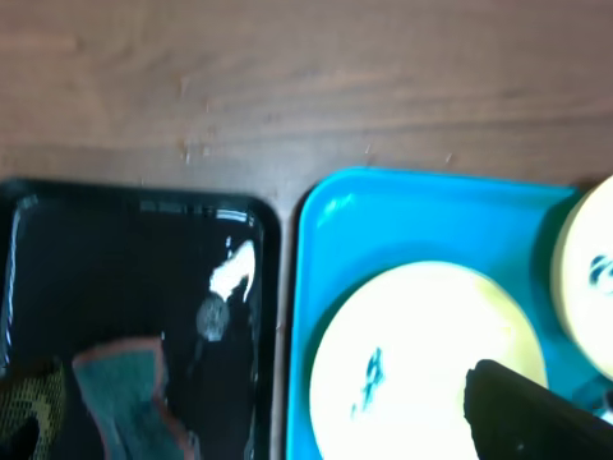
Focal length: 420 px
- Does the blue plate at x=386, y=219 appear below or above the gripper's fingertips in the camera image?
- above
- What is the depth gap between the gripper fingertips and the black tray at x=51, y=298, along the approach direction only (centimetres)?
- 16.1 centimetres
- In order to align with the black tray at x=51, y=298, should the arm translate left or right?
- left
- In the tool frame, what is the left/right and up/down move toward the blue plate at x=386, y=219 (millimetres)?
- right: 94 millimetres, down: 64 millimetres
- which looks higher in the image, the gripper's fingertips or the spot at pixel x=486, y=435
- the gripper's fingertips
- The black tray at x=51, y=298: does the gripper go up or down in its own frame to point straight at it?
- down
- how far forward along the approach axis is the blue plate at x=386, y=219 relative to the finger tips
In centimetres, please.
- 22.8 centimetres
